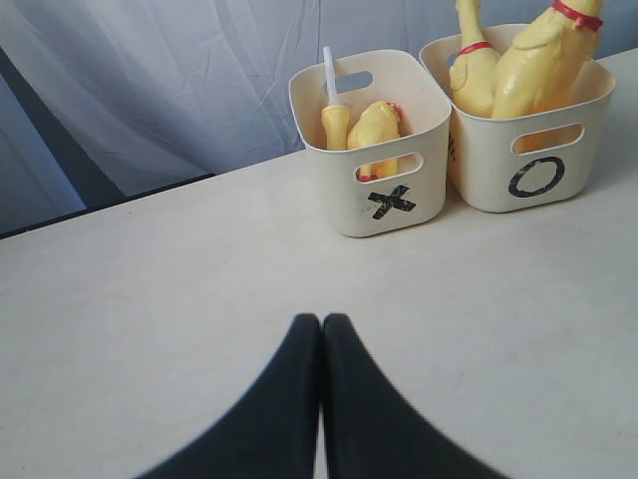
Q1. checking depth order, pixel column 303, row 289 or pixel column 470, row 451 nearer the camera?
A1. pixel column 470, row 451

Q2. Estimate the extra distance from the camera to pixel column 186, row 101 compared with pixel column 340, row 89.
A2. 5.8 inches

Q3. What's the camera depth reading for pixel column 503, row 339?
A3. 19.4 inches

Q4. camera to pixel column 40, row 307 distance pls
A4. 25.5 inches

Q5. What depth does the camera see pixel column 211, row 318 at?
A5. 22.8 inches

